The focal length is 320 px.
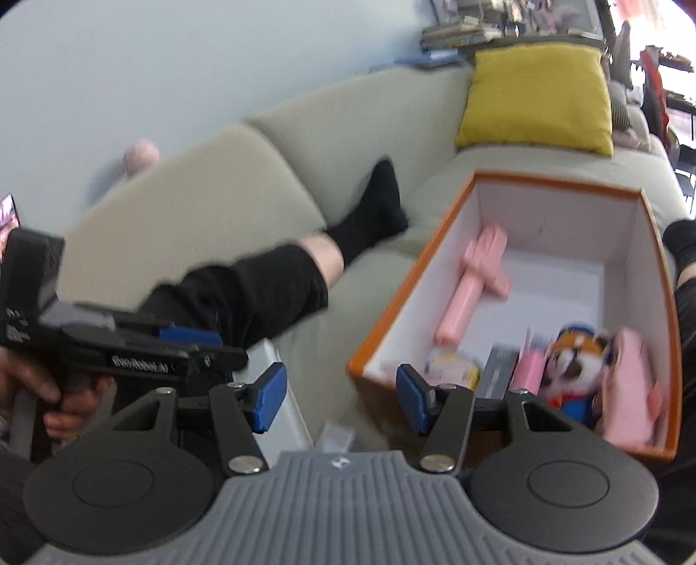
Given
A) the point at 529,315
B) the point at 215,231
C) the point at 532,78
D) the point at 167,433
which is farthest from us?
the point at 532,78

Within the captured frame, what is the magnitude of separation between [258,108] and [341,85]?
0.675 feet

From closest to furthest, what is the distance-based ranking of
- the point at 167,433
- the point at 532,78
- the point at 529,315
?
the point at 167,433 < the point at 529,315 < the point at 532,78

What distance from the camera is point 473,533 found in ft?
0.13

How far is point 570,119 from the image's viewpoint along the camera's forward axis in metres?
0.55

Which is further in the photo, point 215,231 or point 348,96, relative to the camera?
point 348,96

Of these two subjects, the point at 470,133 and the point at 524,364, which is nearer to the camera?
the point at 524,364

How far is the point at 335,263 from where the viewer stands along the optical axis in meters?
0.48

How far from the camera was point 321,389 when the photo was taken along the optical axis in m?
0.35

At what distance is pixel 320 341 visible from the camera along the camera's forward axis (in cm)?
40.6

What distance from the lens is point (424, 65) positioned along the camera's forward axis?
75.1 centimetres

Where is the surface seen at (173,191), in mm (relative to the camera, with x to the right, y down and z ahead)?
(-252, -154, 426)

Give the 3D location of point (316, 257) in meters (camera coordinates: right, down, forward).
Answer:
(-0.037, -0.053, 0.463)

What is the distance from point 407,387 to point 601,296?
34.4 centimetres

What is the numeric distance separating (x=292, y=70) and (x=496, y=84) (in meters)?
0.55

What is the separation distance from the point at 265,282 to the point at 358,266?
0.17 metres

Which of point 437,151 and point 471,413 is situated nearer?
point 471,413

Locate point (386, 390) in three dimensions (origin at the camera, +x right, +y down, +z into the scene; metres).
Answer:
(0.028, 0.061, 0.203)

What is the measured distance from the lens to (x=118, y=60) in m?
0.43

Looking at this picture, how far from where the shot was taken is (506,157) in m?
0.64

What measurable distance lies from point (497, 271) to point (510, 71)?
2.343 ft

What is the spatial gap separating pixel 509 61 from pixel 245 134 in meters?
0.75

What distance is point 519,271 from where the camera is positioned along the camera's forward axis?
37.9 cm
